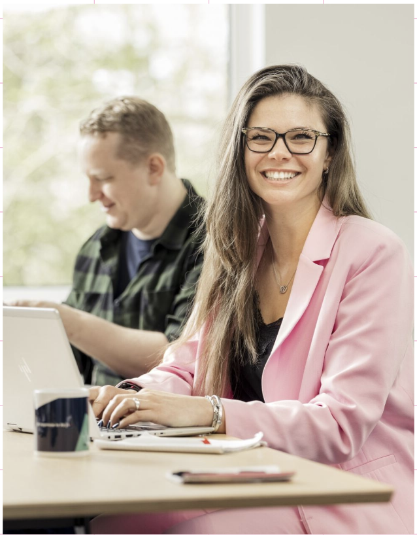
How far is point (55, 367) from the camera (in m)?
1.97
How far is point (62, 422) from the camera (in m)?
1.85
